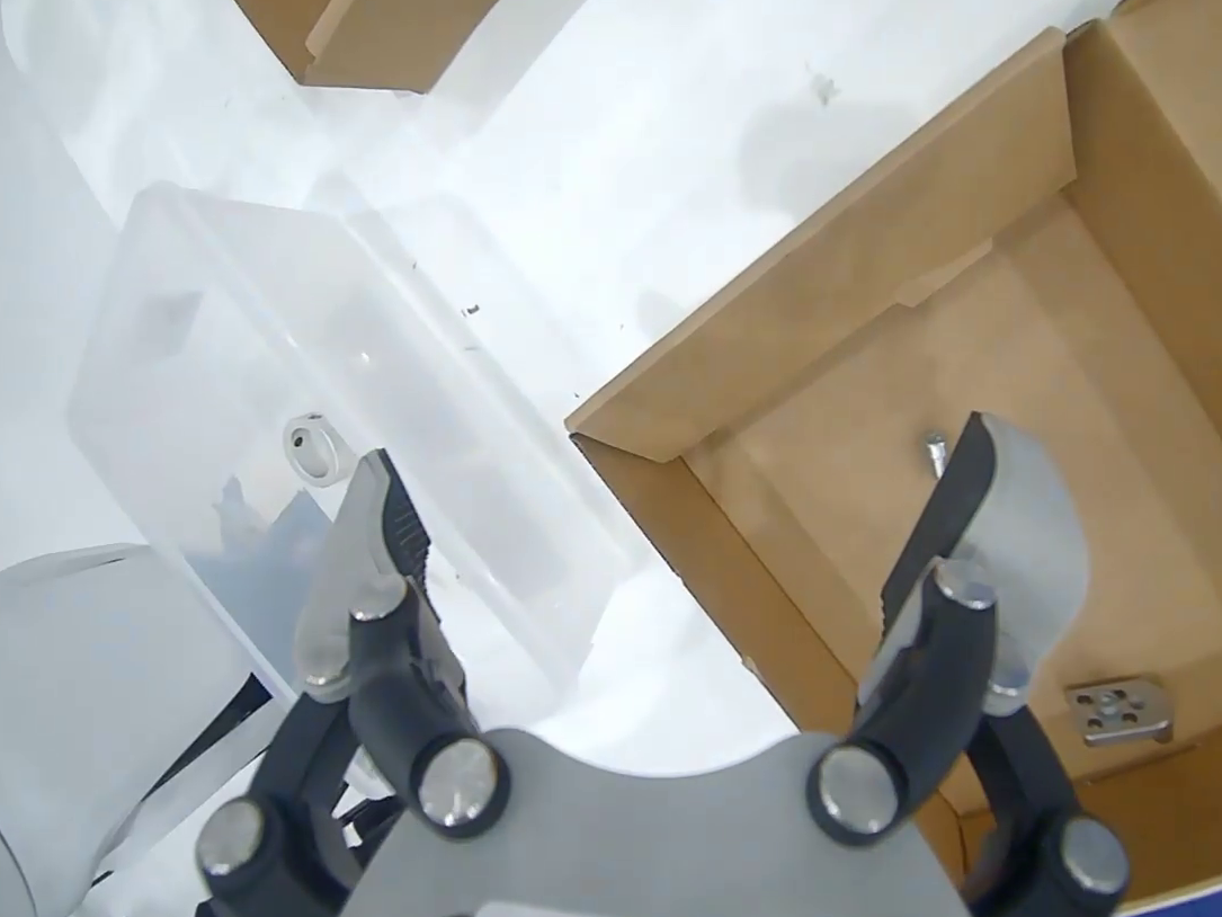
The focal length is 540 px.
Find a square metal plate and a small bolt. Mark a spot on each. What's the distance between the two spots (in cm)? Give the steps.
Square metal plate: pixel (1118, 713), depth ≈ 24.0 cm
Small bolt: pixel (933, 448), depth ≈ 24.3 cm
Gap in the image plane ≈ 15.2 cm
Depth gap = 24.3 − 24.0 = 0.3 cm
Straight-line distance = √(gap in the image plane² + depth gap²) = √(15.2² + 0.3²) = 15.2 cm
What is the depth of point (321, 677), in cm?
7.7
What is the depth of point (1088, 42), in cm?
14.9
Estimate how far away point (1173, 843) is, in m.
0.224
